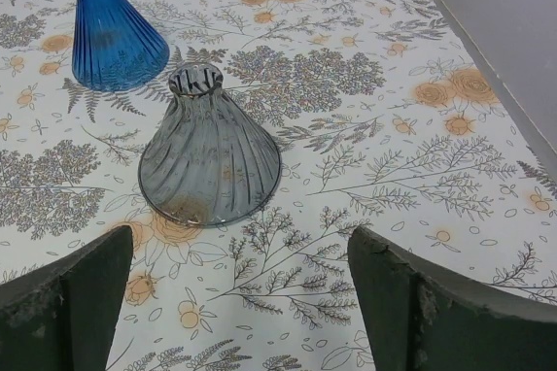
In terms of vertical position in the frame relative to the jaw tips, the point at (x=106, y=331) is further down.
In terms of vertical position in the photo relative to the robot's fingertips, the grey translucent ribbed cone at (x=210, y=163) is further up.
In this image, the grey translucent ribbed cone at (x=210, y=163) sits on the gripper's left.
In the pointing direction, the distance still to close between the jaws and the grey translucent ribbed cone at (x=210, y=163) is 9 centimetres.
